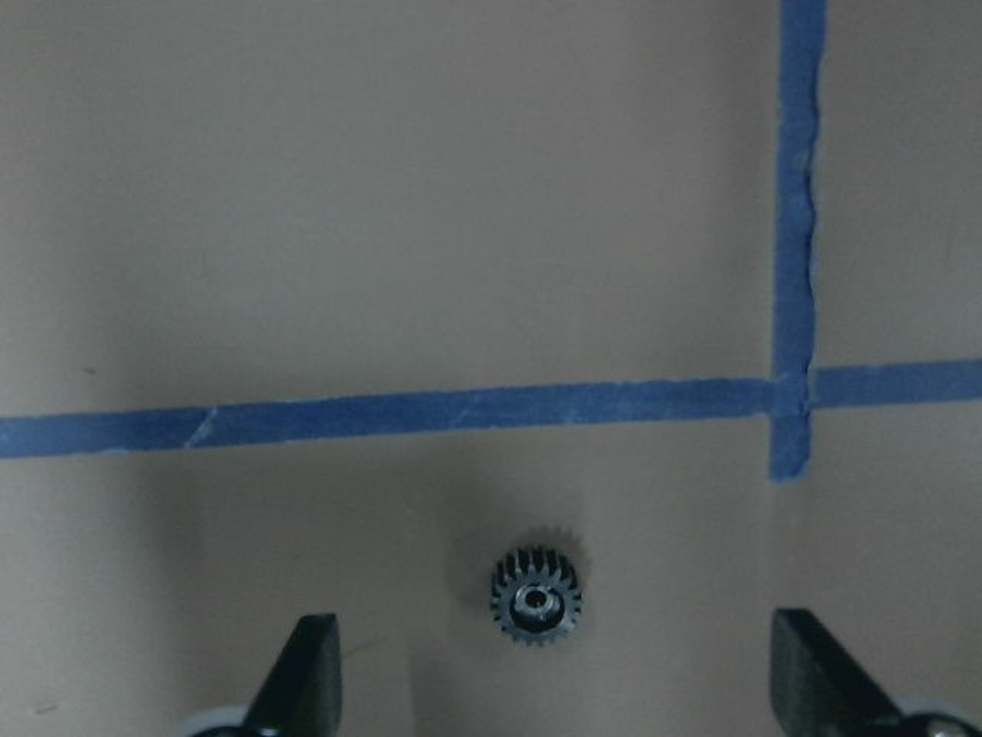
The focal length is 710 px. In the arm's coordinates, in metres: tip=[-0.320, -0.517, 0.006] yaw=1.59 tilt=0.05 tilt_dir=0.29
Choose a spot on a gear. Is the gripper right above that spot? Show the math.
Gear: pixel (537, 598)
Where the gripper would land: (546, 600)
Error right in the picture ≈ -0.002 m
Error up in the picture ≈ 0.000 m
Picture right, in the arm's axes = (cos(yaw), sin(yaw)) = (cos(1.59), sin(1.59)) = (-0.019, 1.000)
Picture up, in the arm's axes = (-sin(yaw), cos(yaw)) = (-1.000, -0.019)
Move = error right · picture right + error up · picture up = -0.002 · (-0.019, 1.000) + 0.000 · (-1.000, -0.019) = (0.000, -0.002) m
Goal = tip + move = (-0.320, -0.517) + (0.000, -0.002) = (-0.320, -0.519) m
Distance to move = √(0.000² + (-0.002)²) = 0.002 m
Lined up (within 0.02 m)? 0.002 < 0.02, so yes
